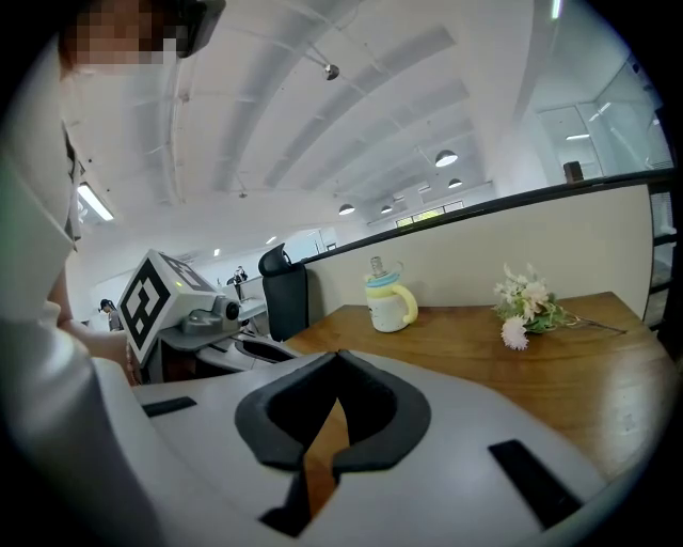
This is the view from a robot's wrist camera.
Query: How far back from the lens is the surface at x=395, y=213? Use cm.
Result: About 595.1 cm from the camera.
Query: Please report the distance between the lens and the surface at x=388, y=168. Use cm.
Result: Around 445.6 cm.
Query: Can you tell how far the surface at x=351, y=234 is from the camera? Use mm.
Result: Approximately 5977 mm.
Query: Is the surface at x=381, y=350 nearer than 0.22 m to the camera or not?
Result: no
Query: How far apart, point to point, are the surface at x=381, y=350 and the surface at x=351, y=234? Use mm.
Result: Around 5829 mm.
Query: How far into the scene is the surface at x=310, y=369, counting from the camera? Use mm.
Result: Close to 82 mm.
